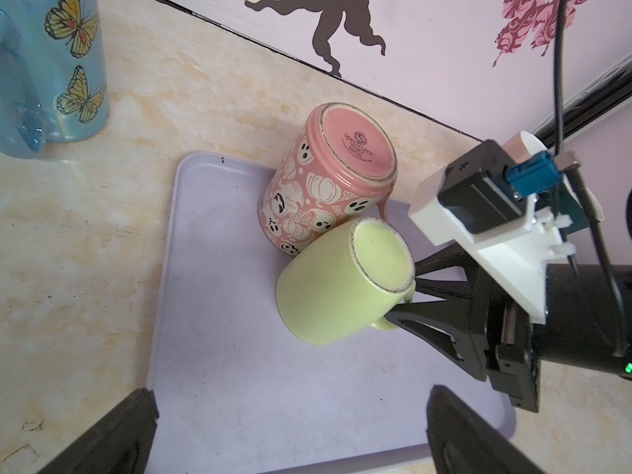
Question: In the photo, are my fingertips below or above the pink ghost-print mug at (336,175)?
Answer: Below.

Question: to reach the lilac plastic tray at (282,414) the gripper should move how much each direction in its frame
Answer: 0.4 centimetres to the left, then 12.5 centimetres down, then 8.0 centimetres forward.

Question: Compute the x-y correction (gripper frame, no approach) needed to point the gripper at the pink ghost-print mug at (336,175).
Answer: 3.5 centimetres to the right, then 3.7 centimetres up.

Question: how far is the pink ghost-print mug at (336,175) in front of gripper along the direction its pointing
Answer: Approximately 14.0 centimetres.

